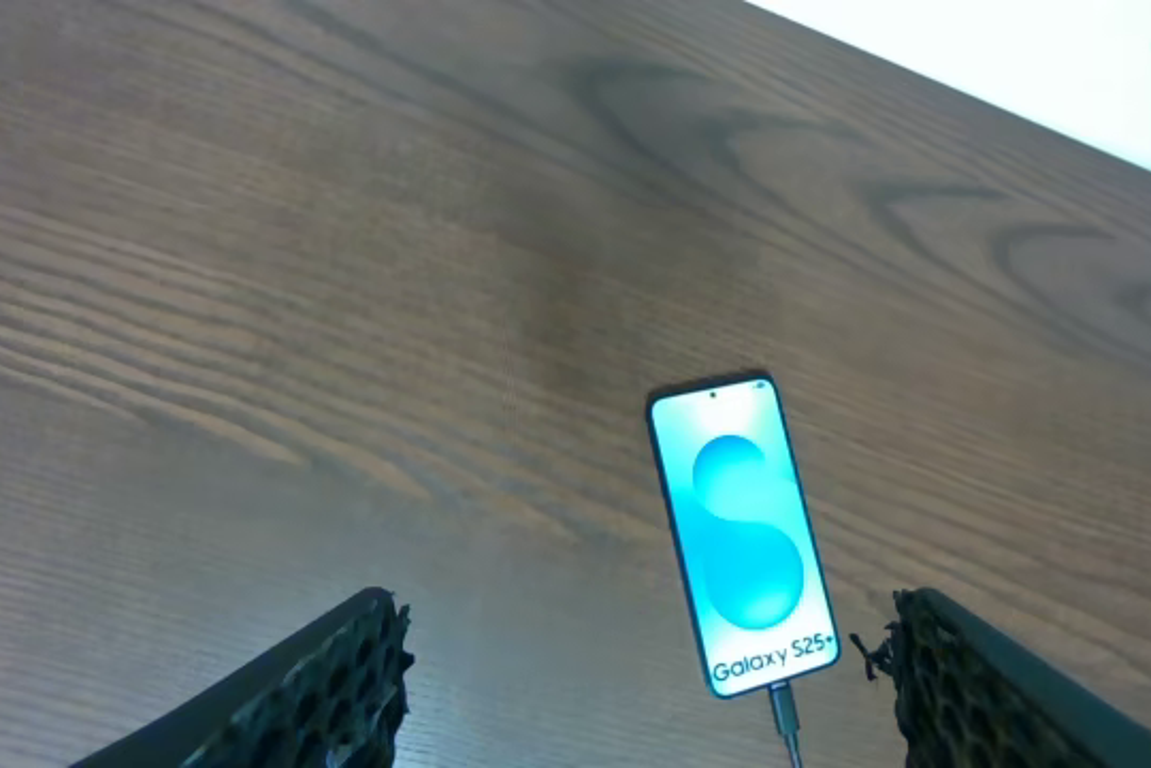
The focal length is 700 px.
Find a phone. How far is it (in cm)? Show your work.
Location: (757, 598)
Opposite edges: (706, 379), (777, 680)
Size in pixels = sqrt((777 - 706)^2 + (680 - 379)^2) = 309 px
True size: about 16.1 cm
Depth = focal length * true size / size in pixels = 700 * 16.1 / 309 = 36.5 cm
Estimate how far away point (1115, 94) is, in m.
0.445
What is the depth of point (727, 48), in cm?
43.2
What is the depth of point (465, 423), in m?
0.351
